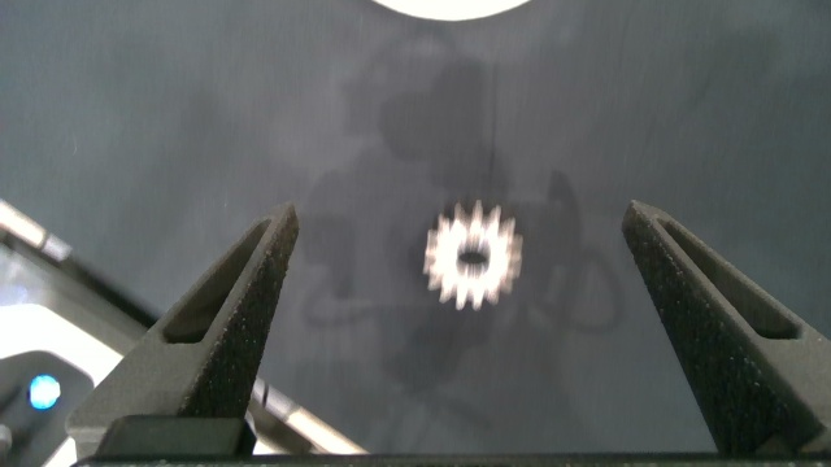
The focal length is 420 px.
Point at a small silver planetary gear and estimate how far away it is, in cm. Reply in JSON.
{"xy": [474, 245], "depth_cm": 20.3}
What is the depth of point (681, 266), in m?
0.095
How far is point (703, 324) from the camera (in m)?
0.087
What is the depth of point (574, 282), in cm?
20.8
